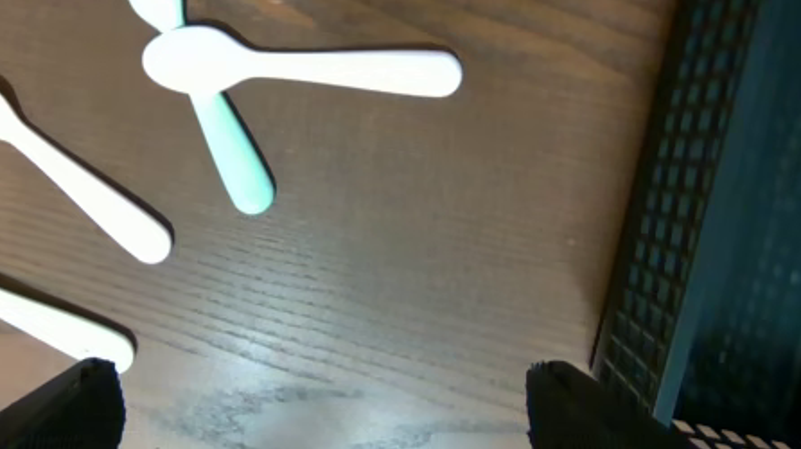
With the gripper as reference, the black basket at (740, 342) sits to the right.
Along the tool axis, the white spoon at (198, 60) sits beyond the tool tip by 22.0cm.
The lateral offset of the white spoon at (198, 60) from the gripper fingertips is 6.0cm to the left.
